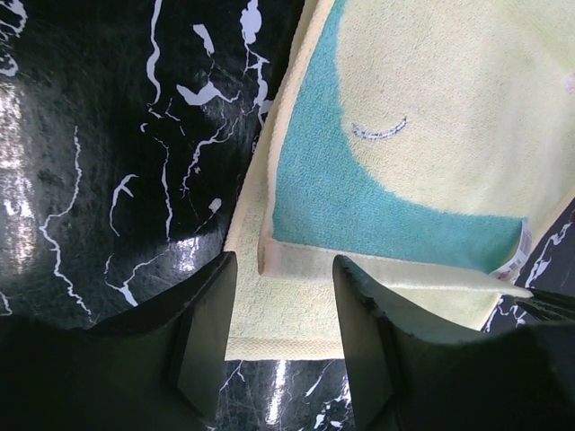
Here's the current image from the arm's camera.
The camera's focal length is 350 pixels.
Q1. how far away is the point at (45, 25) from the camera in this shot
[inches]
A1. 4.4 inches

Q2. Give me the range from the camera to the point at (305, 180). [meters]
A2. 0.170 meters

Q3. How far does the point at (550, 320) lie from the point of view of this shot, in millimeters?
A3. 235 millimeters

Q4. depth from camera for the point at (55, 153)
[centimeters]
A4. 12.7 centimeters

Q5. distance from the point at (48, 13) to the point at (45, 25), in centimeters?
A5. 0.4 centimeters

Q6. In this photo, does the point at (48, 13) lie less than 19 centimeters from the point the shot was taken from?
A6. yes

